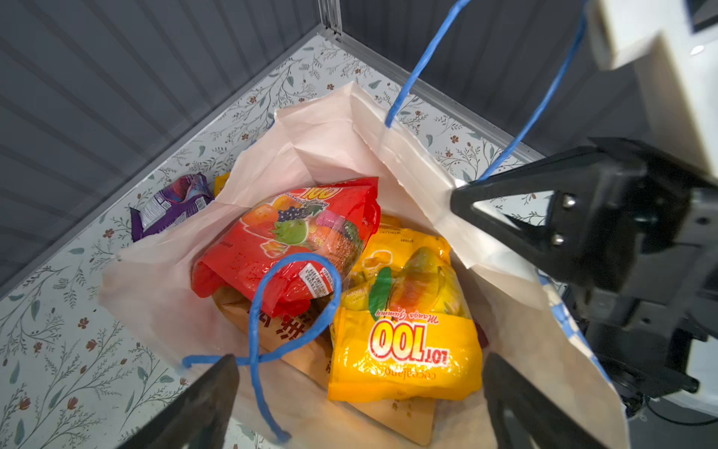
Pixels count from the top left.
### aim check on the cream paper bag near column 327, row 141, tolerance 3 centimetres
no

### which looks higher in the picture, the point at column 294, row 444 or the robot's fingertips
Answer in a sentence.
The robot's fingertips are higher in the picture.

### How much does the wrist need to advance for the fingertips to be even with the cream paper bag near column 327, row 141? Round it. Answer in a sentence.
The forward distance from the fingertips along the approach axis to the cream paper bag near column 327, row 141 is 18 centimetres.

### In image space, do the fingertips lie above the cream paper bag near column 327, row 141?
No.

